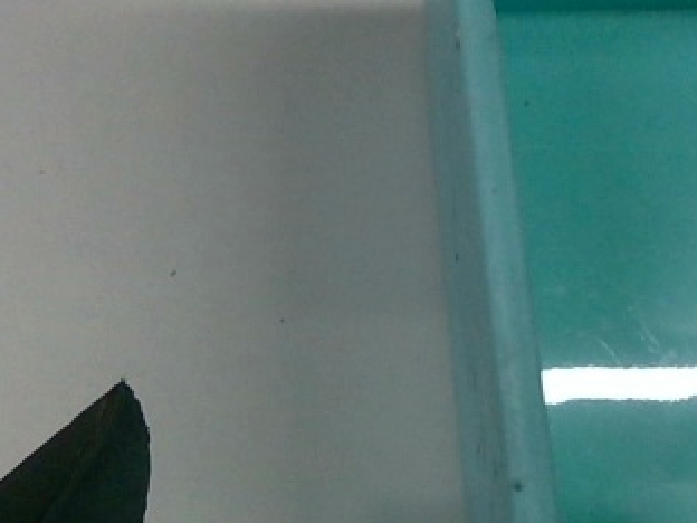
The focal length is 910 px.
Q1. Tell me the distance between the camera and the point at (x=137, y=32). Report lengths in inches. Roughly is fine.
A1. 8 in

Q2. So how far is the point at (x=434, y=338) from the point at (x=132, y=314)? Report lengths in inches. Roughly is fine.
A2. 2 in

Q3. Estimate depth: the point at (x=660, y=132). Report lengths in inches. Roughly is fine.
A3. 7 in

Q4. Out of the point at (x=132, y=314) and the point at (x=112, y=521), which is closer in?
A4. The point at (x=112, y=521)

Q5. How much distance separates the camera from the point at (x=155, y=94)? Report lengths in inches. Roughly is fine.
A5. 8 in

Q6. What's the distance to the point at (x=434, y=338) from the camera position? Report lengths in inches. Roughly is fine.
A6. 7 in

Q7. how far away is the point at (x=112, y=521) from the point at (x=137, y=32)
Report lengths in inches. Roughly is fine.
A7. 5 in

